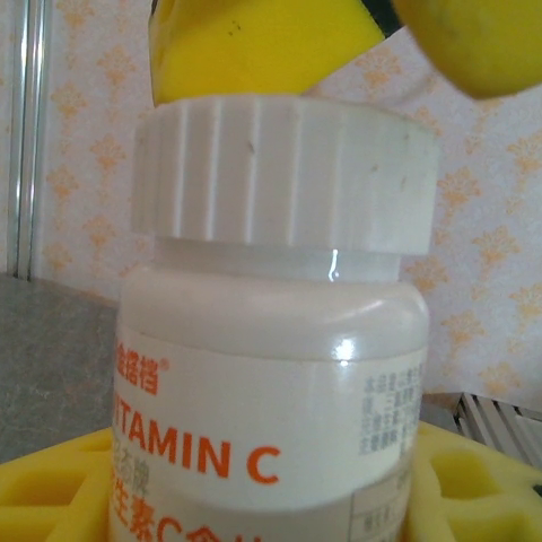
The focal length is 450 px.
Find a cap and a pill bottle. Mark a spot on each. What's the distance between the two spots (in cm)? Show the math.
Cap: pixel (244, 169), depth ≈ 4.6 cm
Pill bottle: pixel (273, 333), depth ≈ 4.6 cm
Offset across the image ≈ 1.7 cm
Depth offset = 4.6 − 4.6 = 0.0 cm
Total distance = √(offset across the image² + depth offset²) = √(1.7² + 0.0²) = 1.7 cm
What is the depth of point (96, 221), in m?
0.70
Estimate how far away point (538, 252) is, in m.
0.58
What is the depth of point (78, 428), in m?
0.42
